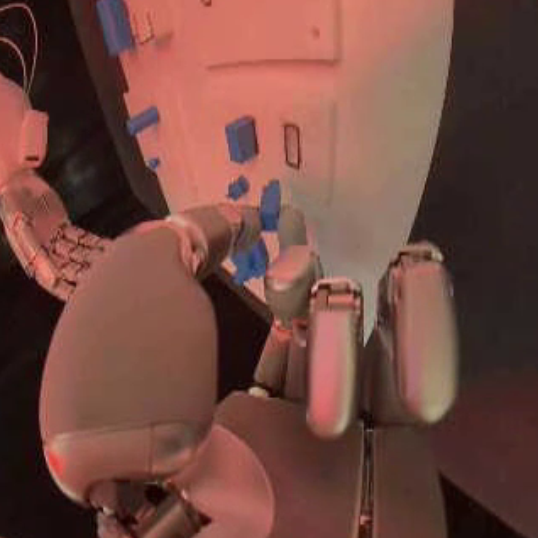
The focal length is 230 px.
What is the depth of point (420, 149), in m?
0.081
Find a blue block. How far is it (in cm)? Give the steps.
Pixel: (242, 144)
Edge pixels: (226, 142), (257, 138)
Size in pixels = sqrt((257 - 226)**2 + (142 - 138)**2) = 31 px
True size ~ 2.1 cm
Depth = focal length * true size / size in pixels = 230 * 2.1 / 31 = 15.6 cm
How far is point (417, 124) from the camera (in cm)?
7.7
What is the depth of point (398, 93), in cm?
7.7
